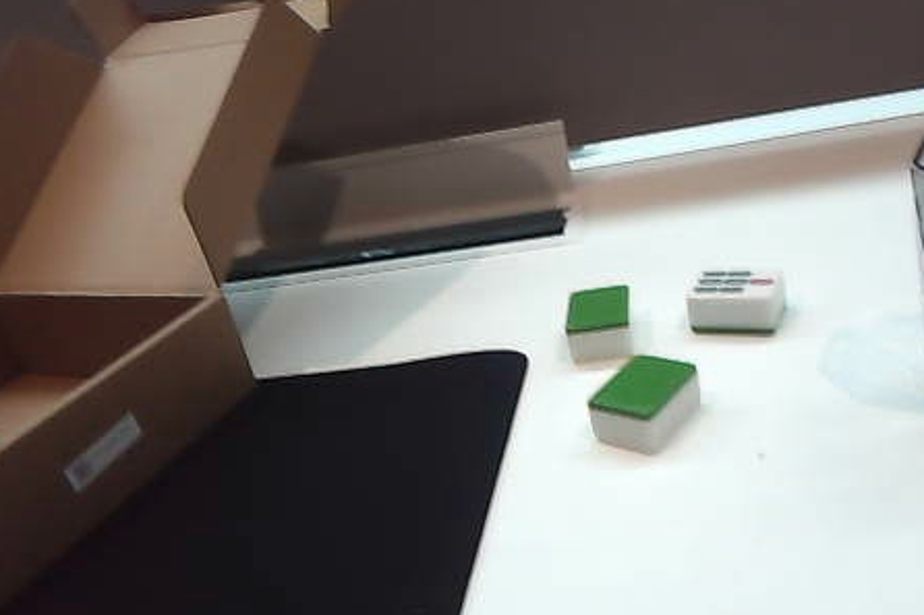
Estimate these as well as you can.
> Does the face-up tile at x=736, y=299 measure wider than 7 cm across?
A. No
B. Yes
A
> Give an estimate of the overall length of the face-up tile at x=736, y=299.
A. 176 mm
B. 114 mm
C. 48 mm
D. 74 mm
C
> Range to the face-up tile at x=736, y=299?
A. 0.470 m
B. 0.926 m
A
